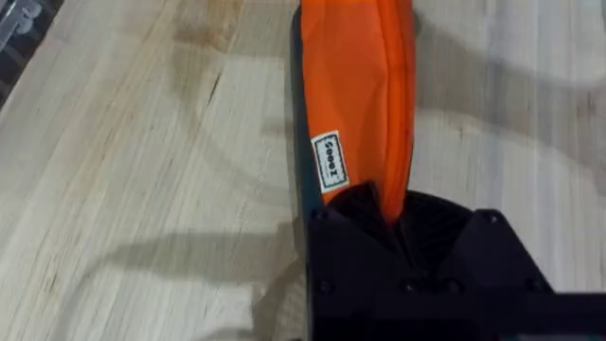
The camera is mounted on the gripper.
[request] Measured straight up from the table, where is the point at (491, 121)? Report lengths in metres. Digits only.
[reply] 0.000
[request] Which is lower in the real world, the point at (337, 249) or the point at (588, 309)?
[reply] point at (337, 249)
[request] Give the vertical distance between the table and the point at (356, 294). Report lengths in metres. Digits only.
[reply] 0.158
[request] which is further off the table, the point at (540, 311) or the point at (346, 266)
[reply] point at (540, 311)
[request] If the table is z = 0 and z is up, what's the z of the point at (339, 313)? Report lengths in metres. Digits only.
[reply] 0.162
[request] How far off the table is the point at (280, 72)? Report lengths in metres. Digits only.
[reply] 0.000
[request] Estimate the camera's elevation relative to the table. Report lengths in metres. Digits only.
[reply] 0.251
